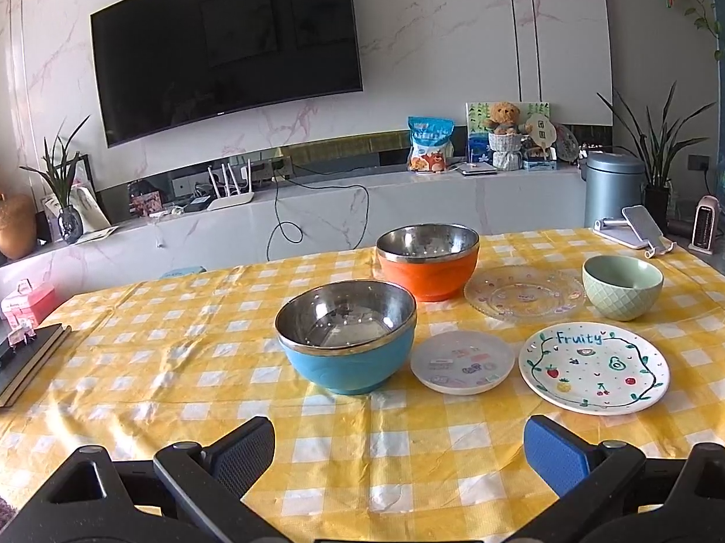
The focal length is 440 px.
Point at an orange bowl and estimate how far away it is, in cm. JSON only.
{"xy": [436, 261], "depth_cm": 48.7}
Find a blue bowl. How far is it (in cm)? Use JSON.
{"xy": [339, 332], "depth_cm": 41.4}
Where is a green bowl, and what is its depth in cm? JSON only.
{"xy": [618, 295], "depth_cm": 42.1}
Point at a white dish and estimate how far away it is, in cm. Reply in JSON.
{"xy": [595, 369], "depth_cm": 37.7}
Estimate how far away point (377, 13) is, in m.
1.529
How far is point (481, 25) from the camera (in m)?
1.578
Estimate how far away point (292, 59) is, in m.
1.527
